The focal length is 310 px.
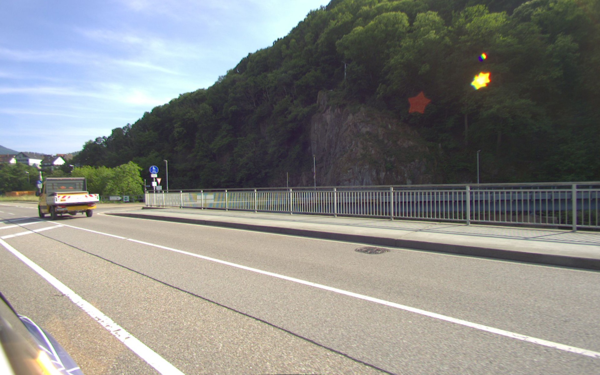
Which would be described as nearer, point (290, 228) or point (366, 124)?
point (290, 228)

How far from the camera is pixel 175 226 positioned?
43.0 feet

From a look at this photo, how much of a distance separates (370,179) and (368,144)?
8342 mm

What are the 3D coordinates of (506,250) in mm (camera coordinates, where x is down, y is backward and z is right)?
(1213, -6121, 4144)

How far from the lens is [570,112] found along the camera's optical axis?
5930 centimetres

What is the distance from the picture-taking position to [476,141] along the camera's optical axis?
219 feet

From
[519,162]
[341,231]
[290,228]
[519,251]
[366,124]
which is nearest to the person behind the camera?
[519,251]

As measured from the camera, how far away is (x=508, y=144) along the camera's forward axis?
63768mm

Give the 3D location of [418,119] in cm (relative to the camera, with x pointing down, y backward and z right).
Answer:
(-1397, -6738, 2667)

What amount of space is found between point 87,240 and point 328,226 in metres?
7.58

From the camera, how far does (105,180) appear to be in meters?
52.6

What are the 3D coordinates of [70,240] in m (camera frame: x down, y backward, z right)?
(1.68, -9.97, -7.20)

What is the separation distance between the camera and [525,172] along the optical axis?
54.9 metres

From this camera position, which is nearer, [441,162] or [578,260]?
[578,260]

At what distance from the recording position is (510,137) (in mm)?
56494

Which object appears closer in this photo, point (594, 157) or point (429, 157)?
point (594, 157)

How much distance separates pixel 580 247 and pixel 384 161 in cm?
6160

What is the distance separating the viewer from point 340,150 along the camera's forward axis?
77.4m

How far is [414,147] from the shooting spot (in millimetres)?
65079

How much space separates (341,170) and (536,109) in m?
35.2

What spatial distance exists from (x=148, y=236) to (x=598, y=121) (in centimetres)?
6987

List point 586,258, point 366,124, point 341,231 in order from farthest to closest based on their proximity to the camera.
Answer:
point 366,124 → point 341,231 → point 586,258

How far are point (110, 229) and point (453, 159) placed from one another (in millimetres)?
63625
